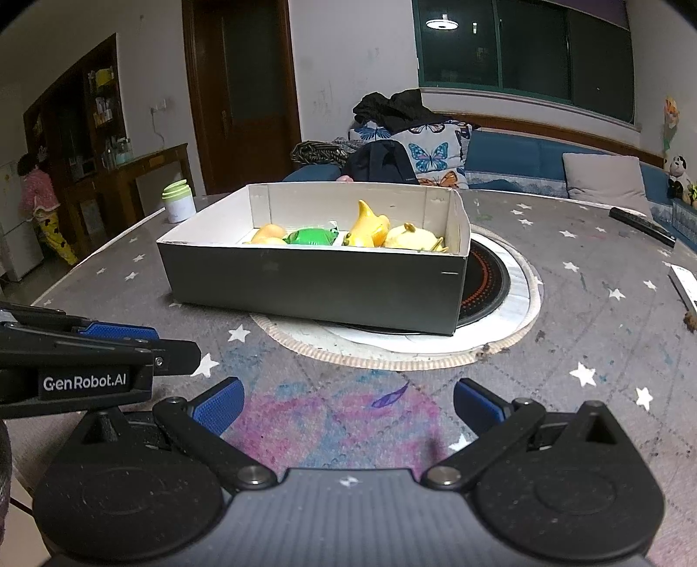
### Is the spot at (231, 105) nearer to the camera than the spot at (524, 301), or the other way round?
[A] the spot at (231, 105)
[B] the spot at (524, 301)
B

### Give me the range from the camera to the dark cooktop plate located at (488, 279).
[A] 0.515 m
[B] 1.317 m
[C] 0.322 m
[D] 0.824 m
C

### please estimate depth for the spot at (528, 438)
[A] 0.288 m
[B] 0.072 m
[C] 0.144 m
B

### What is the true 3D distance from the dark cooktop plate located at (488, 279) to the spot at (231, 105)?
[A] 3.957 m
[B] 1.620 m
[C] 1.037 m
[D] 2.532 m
D

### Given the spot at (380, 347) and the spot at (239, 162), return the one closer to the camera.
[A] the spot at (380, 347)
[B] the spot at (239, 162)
A

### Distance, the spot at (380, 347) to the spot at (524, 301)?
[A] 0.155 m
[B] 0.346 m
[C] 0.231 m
A

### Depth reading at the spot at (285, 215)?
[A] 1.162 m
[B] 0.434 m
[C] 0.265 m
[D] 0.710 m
B

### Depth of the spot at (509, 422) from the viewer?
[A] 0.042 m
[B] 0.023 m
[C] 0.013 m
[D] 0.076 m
D

